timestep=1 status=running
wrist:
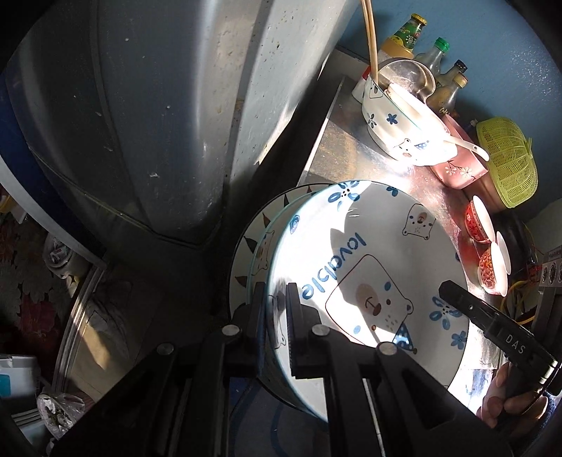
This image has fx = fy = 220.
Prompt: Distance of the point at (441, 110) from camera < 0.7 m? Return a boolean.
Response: True

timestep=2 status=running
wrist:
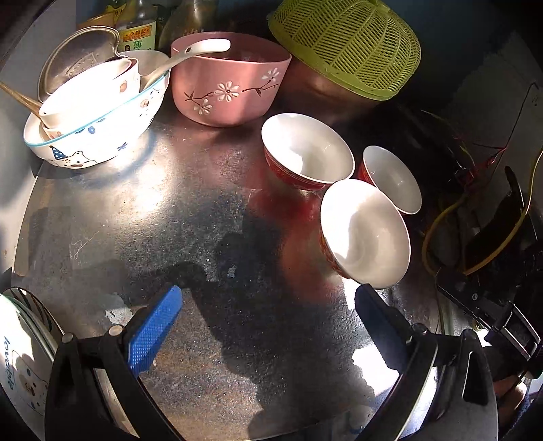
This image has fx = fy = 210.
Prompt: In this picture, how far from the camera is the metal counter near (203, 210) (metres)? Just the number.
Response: 0.200

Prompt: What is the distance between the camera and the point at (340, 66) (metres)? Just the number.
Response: 0.192

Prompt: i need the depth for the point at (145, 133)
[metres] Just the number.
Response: 0.221

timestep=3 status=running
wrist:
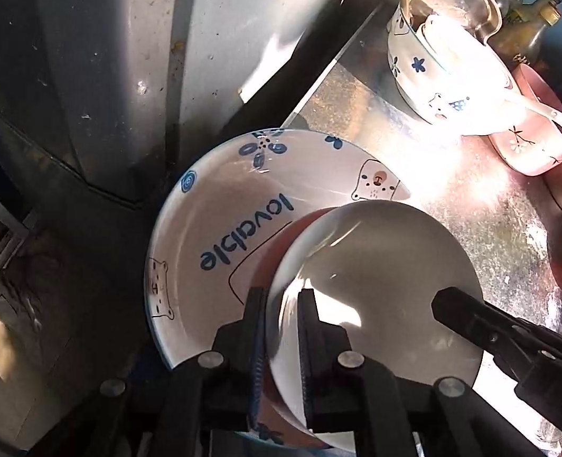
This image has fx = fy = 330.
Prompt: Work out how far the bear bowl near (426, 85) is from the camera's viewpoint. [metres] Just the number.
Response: 0.277

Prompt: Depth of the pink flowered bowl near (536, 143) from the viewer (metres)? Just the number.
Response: 0.320

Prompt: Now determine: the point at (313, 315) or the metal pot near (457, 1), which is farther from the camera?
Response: metal pot near (457, 1)

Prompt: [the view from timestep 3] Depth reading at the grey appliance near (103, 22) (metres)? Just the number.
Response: 0.093

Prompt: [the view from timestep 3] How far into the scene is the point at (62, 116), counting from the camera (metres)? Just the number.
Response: 0.156

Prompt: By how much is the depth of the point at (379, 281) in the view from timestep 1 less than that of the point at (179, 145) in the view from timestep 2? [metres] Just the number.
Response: 0.060

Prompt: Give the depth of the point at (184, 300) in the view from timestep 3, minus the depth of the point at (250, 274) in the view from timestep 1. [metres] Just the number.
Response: 0.026

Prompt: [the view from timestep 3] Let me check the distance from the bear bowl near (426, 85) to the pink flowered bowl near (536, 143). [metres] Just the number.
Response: 0.202

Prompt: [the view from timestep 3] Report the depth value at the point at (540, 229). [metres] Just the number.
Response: 0.369

